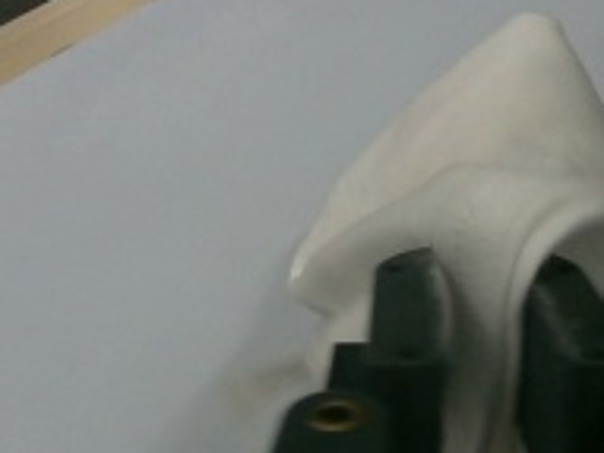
Question: Depth to pixel (390,52), please. Use cm.
Answer: about 35.4 centimetres

Question: what is distance of pixel (551,232) to the camera
Use cm.
Answer: about 9.1 centimetres

Question: Next: pixel (475,255) or pixel (596,49), which is closer to the camera?
Answer: pixel (475,255)

Question: From the camera, how far is pixel (507,308)? Use cm.
Answer: about 9.2 centimetres

Question: 20 centimetres — is pixel (251,45) closer than that to the camera?
Answer: no

Question: Pixel (365,96) closer than 79 centimetres to the lens?
Answer: yes

Question: Pixel (475,255) is how far from pixel (551,232)? Use cm.
Answer: about 1.1 centimetres

Question: Next, the distance between pixel (251,45) and pixel (390,52). Use cm.
Answer: about 7.7 centimetres

